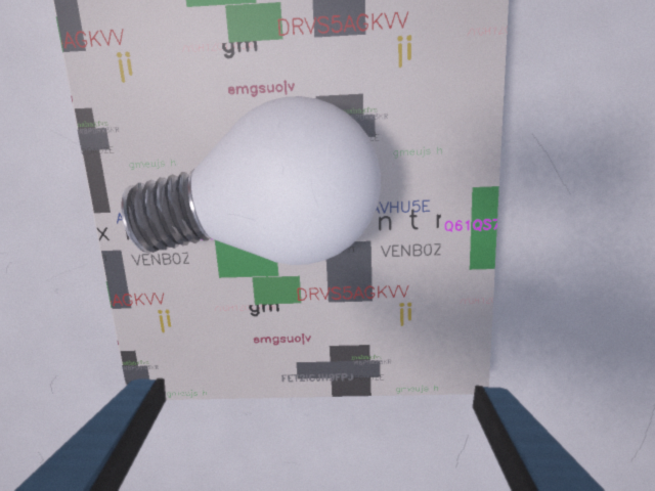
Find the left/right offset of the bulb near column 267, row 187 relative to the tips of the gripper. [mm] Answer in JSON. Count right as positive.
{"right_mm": -16}
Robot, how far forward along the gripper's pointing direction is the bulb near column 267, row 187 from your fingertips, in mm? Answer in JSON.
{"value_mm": 55}
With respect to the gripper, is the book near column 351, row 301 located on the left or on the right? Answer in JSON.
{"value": "right"}
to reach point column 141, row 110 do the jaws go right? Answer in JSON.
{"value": false}
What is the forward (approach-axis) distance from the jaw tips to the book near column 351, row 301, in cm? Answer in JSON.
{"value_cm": 10.9}
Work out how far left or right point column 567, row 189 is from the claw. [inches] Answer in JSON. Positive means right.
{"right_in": 4.4}
